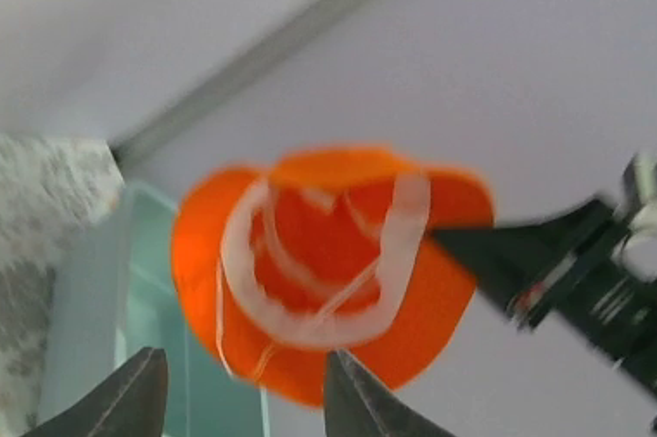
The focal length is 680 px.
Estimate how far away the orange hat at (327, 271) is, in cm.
49.7
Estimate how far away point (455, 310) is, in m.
0.491
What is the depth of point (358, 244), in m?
0.527
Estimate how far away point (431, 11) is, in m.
0.797
